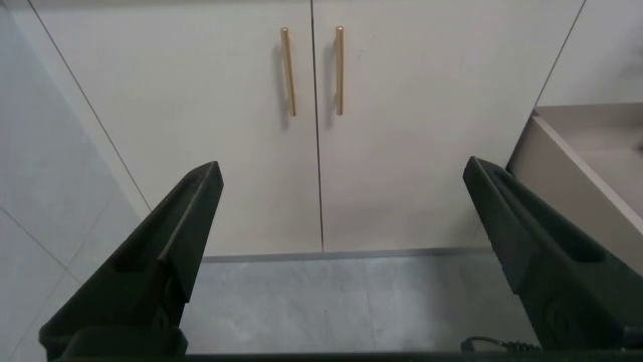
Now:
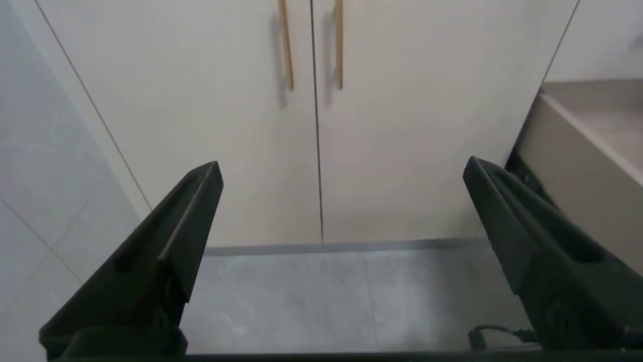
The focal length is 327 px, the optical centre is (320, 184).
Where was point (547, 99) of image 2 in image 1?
[539, 121]
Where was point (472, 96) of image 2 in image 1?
[467, 119]
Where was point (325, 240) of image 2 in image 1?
[325, 248]
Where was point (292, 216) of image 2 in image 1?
[294, 228]
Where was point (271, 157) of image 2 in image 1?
[274, 174]
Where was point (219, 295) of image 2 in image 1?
[223, 301]
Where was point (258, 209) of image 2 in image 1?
[261, 221]
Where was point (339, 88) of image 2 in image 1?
[339, 113]
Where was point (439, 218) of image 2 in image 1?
[436, 229]
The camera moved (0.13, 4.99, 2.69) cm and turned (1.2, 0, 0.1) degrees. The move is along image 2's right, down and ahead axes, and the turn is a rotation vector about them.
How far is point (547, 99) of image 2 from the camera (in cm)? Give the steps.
Match in image 1: (539, 121)
Lens distortion: small
With the camera's turn undone = (539, 121) rotated by (-1.2, 0, -0.1) degrees = (538, 128)
Disparity in y = 128 − 99 = 29 px
Pixels from centre = 128 − 184 = -56 px
Depth = (focal length × move down − pixels from centre × move ahead) / disparity = (327 × 4.99 − (-56) × 2.69) / 29 = (1631.73 − (-150.64)) / 29 = 1782.37 / 29 = 61.5 cm
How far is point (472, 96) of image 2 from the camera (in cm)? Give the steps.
Match in image 1: (467, 119)
Lens distortion: small
With the camera's turn undone = (467, 119) rotated by (-1.2, 0, -0.1) degrees = (466, 126)
Disparity in y = 126 − 96 = 30 px
Pixels from centre = 126 − 184 = -58 px
Depth = (focal length × move down − pixels from centre × move ahead) / disparity = (327 × 4.99 − (-58) × 2.69) / 30 = (1631.73 − (-156.02)) / 30 = 1787.75 / 30 = 59.6 cm
